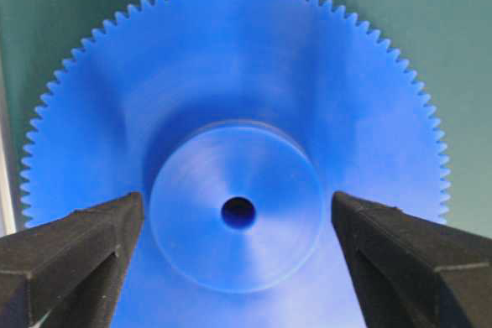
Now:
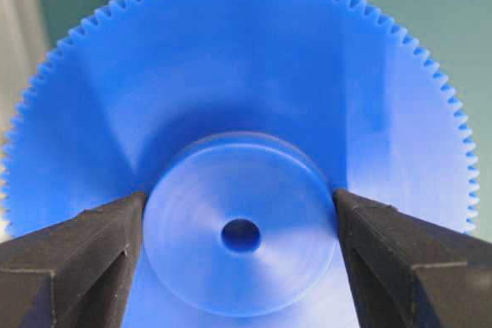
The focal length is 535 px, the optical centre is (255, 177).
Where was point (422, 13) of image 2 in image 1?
out of view
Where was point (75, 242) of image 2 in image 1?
on the gripper
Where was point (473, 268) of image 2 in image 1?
on the gripper
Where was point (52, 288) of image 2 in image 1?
on the gripper
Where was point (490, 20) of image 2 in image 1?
out of view
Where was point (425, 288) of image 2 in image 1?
on the gripper
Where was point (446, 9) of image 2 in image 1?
out of view
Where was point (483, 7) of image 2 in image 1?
out of view
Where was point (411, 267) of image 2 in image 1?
on the gripper
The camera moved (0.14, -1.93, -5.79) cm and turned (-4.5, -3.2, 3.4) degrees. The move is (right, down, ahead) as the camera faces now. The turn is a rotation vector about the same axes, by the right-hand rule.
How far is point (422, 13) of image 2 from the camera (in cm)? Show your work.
Same point in image 1: out of view, so can't triangulate
Depth ≈ 23.8 cm
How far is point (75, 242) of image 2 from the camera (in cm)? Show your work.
Same point in image 1: it moves with the camera, so can't triangulate
Depth ≈ 11.7 cm
